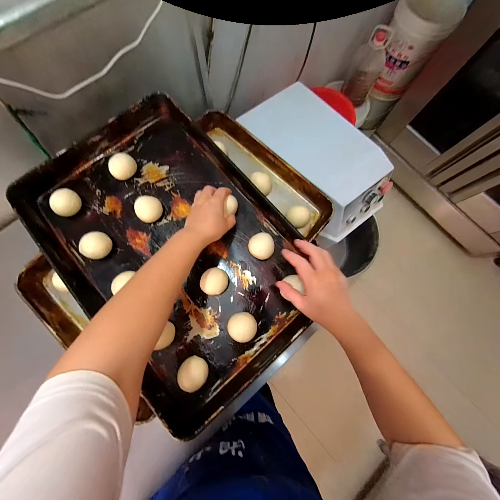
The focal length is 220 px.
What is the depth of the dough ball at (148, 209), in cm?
46.3
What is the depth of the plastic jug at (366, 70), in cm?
112.4
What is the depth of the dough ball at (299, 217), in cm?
51.3
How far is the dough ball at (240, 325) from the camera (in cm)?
41.7
